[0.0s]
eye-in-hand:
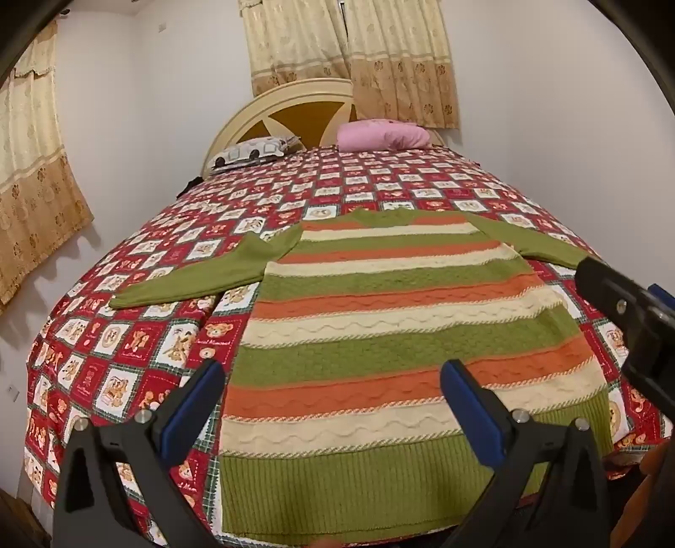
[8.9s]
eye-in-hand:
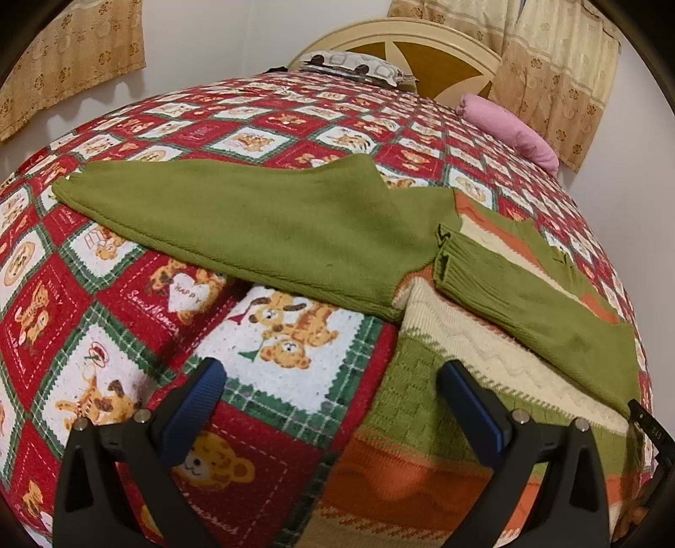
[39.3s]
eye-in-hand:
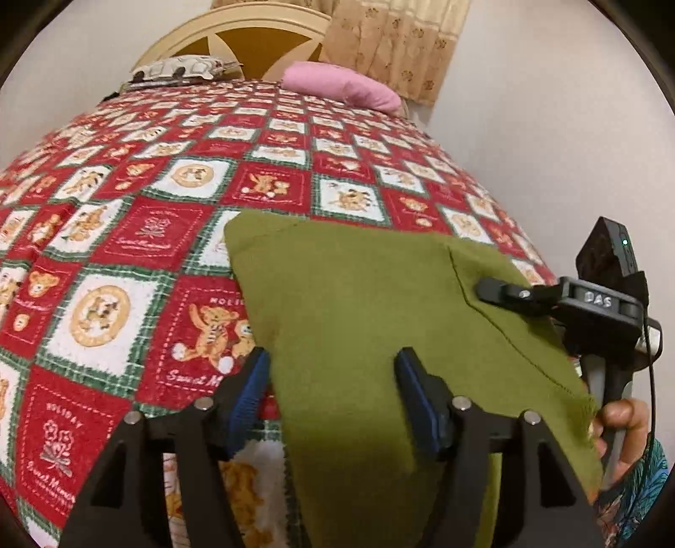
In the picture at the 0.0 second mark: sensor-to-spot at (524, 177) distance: 1443mm
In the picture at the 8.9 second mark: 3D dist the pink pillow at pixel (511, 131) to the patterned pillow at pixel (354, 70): 808mm
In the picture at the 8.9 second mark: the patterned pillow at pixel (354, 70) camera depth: 958mm
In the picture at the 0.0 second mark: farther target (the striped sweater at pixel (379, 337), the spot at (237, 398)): the striped sweater at pixel (379, 337)
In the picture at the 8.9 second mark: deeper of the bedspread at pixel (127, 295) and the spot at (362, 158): the spot at (362, 158)
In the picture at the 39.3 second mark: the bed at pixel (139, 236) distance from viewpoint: 174mm
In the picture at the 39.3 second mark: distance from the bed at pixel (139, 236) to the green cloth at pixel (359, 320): 191mm
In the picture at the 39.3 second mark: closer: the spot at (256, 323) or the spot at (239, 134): the spot at (256, 323)
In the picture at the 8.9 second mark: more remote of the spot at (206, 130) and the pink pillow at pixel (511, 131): the pink pillow at pixel (511, 131)
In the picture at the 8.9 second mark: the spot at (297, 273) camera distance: 141mm
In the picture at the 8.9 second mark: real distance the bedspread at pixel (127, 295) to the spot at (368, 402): 144mm
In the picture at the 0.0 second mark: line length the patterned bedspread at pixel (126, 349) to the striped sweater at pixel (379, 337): 383mm
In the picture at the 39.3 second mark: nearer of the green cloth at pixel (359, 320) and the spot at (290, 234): the green cloth at pixel (359, 320)
